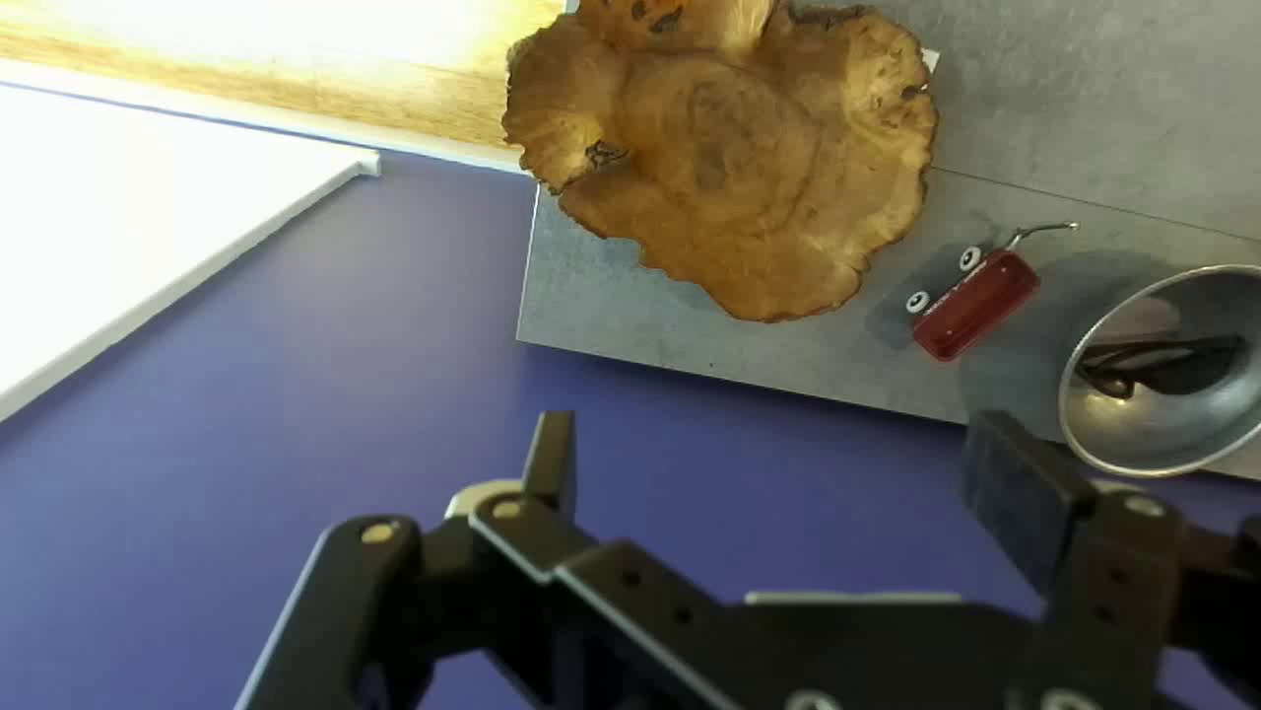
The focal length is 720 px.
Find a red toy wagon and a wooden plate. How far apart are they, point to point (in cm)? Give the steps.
Red toy wagon: at (975, 305), depth ≈ 59.1 cm
Wooden plate: at (739, 187), depth ≈ 57.2 cm
Difference across the image ≈ 21.6 cm
Depth difference = 59.1 - 57.2 = 1.9 cm
Straight-line distance = sqrt(difference across the image^2 + depth difference^2) = sqrt(21.6^2 + 1.9^2) = 21.7 cm
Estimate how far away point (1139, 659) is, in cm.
7.6
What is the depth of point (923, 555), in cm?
55.8
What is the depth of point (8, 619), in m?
0.403
